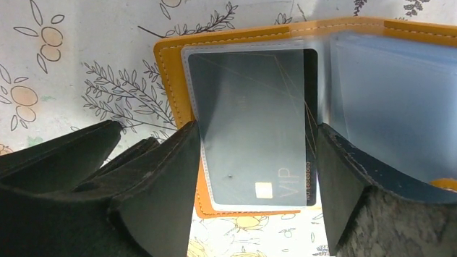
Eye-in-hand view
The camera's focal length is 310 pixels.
Q1. How far apart are the fingertips and the black credit card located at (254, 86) in centimeters?
A1. The distance from the fingertips to the black credit card is 2.5 centimeters.

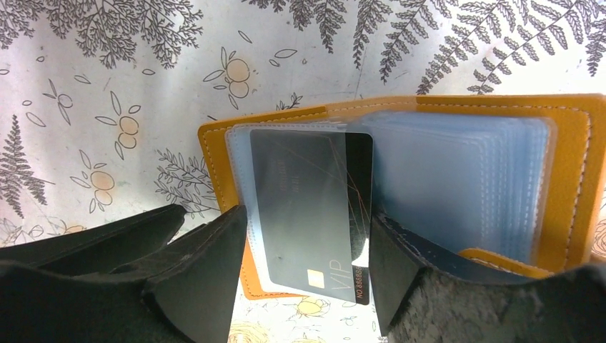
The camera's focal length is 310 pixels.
Q2. How far apart are the fingertips and the black card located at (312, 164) in centimeters?
A2. The distance from the fingertips to the black card is 3.0 centimeters.

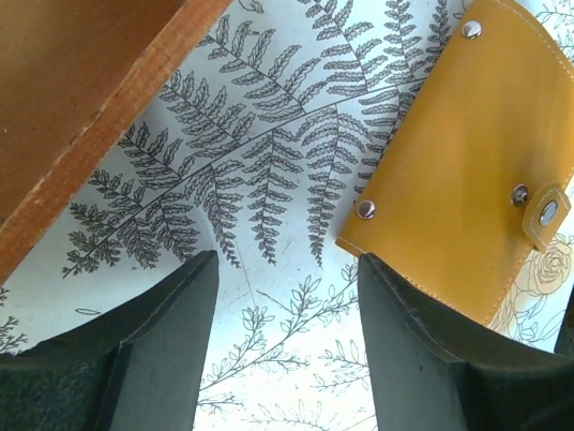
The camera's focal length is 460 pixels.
Q3. How far apart are the fingertips and the yellow wallet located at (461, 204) in centimeters?
A3. The distance from the fingertips to the yellow wallet is 7.0 centimeters.

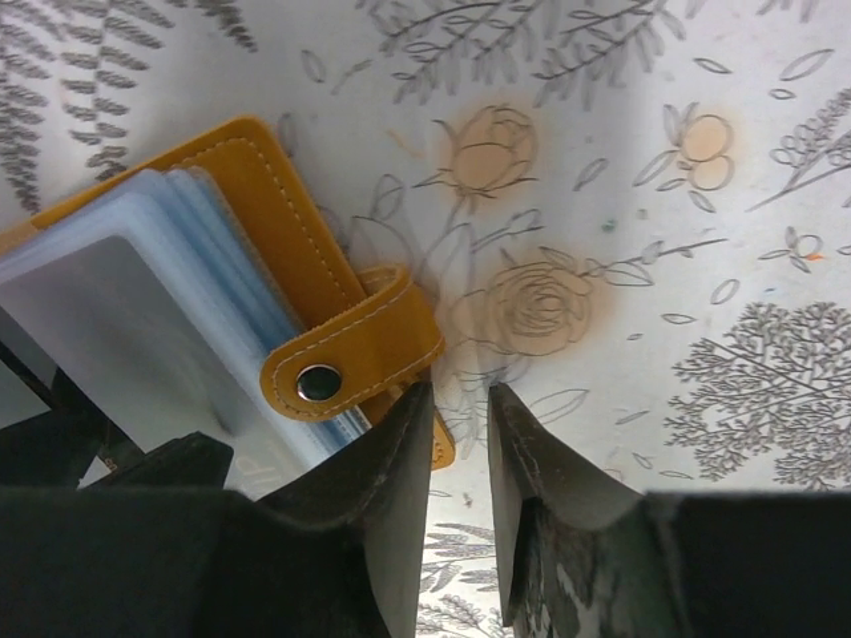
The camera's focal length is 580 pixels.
Q4. How far apart are the fingertips and the card holder located at (363, 313) in centimeters?
A4. The distance from the fingertips to the card holder located at (363, 313) is 3.9 centimeters.

